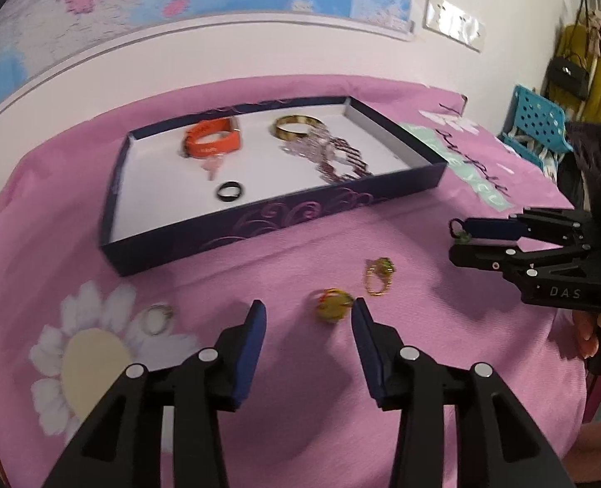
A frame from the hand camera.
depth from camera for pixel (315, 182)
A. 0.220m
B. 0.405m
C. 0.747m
A
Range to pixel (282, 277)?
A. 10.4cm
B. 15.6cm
B
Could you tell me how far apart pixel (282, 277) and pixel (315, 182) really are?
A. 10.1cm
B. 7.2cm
A
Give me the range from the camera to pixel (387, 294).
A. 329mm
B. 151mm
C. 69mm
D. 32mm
B
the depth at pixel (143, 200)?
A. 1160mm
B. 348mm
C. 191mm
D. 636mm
C
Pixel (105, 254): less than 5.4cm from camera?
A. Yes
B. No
B
